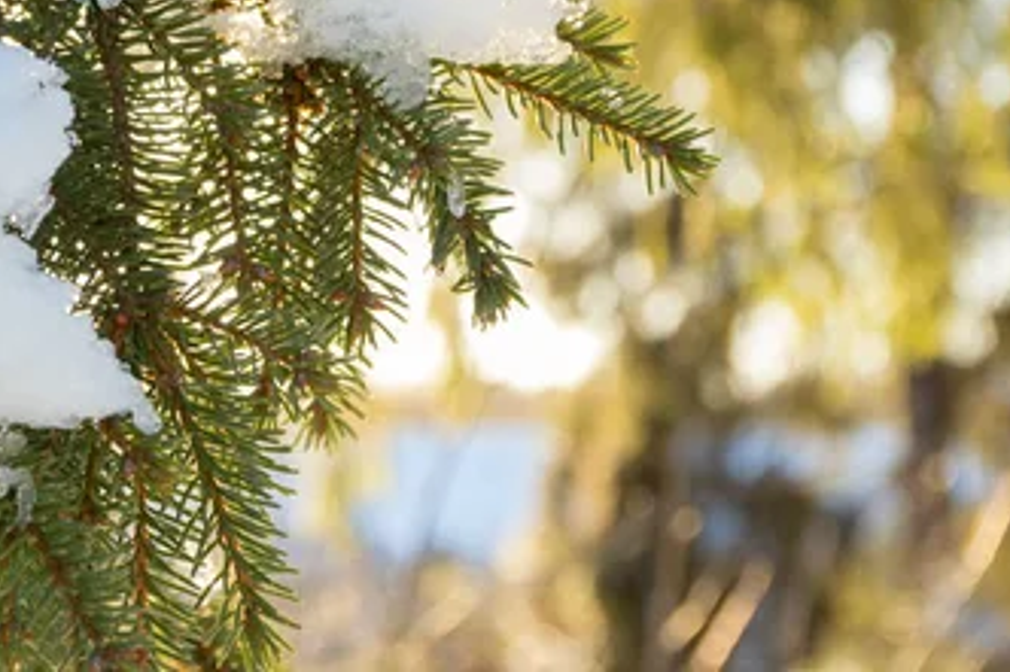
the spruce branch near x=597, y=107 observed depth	0.817m
